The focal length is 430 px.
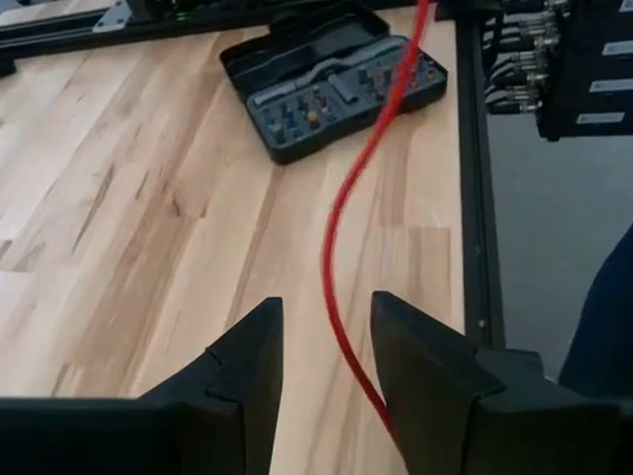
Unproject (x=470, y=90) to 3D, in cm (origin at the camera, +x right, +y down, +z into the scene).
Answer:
(12.7, -12.2, 36.6)

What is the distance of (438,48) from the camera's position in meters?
0.410

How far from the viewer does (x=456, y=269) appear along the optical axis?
265mm

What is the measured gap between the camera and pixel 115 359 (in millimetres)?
266

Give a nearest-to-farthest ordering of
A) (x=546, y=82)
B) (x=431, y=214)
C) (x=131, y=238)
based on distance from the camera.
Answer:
(x=431, y=214), (x=131, y=238), (x=546, y=82)

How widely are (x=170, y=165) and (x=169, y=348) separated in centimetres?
18.0

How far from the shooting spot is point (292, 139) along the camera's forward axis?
34.3 cm

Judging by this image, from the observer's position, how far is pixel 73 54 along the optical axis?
22.20 inches

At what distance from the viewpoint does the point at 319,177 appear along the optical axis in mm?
333

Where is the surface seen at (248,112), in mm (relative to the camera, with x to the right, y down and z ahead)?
(-62, -112, 383)

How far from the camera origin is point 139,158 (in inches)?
15.42

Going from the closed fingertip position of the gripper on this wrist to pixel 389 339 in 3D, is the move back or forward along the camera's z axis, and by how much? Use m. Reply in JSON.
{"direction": "back", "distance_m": 0.018}

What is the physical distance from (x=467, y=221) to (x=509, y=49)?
1.031 ft

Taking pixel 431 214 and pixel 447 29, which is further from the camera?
pixel 447 29

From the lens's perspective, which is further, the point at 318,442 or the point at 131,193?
the point at 131,193

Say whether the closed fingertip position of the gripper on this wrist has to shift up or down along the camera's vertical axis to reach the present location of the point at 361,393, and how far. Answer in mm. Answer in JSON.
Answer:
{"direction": "down", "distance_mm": 64}

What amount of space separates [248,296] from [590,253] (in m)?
1.045

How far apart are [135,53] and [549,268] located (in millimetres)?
994

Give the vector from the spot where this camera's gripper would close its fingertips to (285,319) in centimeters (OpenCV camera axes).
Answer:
(-2.1, 3.1, 15.4)

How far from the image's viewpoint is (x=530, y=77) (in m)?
0.521

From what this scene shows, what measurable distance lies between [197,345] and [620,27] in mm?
494

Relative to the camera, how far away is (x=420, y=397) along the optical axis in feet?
0.256

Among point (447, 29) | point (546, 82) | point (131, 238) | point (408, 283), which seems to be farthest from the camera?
point (546, 82)

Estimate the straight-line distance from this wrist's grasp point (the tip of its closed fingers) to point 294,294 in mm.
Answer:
165

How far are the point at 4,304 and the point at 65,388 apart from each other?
10.7 centimetres

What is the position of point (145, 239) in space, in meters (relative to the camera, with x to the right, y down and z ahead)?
(-0.135, 0.002, 0.326)
